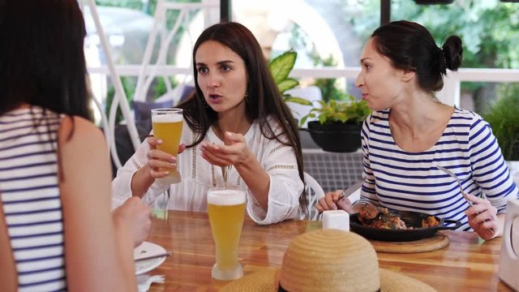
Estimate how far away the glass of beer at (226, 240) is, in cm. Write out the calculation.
Opposite edges: (226, 188), (226, 280)
True size across the line of sight ≈ 20.4 cm
Apparent size = 280 − 188 = 92 px
Focal length ≈ 690 px
Depth = focal length × true size / apparent size = 690 × 20.4 / 92 = 153.0 cm
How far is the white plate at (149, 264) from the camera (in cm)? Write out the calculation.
Opposite edges: (145, 241), (145, 273)
True size across the line of sight ≈ 7.7 cm
Apparent size = 273 − 241 = 32 px
Depth = focal length × true size / apparent size = 690 × 7.7 / 32 = 166.0 cm
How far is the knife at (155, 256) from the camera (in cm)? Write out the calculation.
Opposite edges: (134, 260), (171, 253)
True size across the line of sight ≈ 8.9 cm
Apparent size = √((171 − 134)² + (260 − 253)²) = 38 px
Depth = focal length × true size / apparent size = 690 × 8.9 / 38 = 161.6 cm
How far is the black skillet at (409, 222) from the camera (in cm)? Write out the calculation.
Opposite edges: (350, 219), (461, 225)
True size across the line of sight ≈ 28.8 cm
Apparent size = √((461 − 350)² + (225 − 219)²) = 111 px
Depth = focal length × true size / apparent size = 690 × 28.8 / 111 = 179.0 cm
